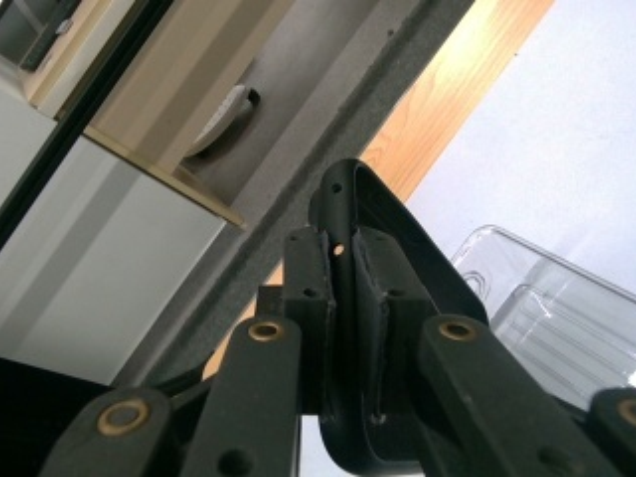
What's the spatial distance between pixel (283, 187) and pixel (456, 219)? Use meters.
1.190 m

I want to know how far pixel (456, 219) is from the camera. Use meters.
0.321 m

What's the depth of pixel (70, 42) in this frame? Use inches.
40.0 in

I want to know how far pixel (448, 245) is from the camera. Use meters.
0.317 m

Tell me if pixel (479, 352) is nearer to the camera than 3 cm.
Nope

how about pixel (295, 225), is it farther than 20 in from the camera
Yep

